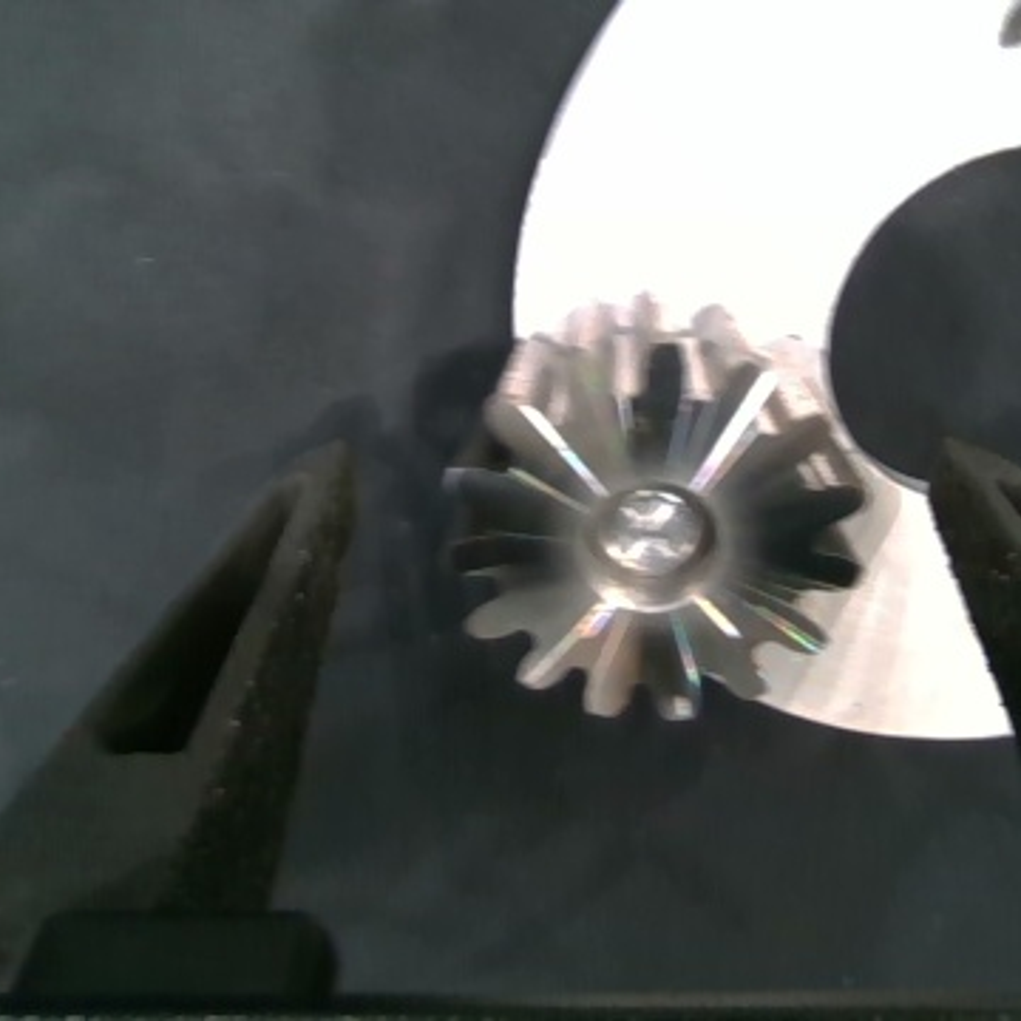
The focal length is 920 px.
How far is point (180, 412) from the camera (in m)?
0.145
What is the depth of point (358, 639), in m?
0.160
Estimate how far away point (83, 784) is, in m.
0.073
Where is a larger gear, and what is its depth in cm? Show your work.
Pixel: (667, 492)
Endpoints: (462, 499), (848, 515)
Size in pixels = sqrt((848 - 462)^2 + (515 - 499)^2) = 386 px
True size ≈ 4.6 cm
Distance from the camera = focal length * true size / size in pixels = 920 * 4.6 / 386 = 11.0 cm
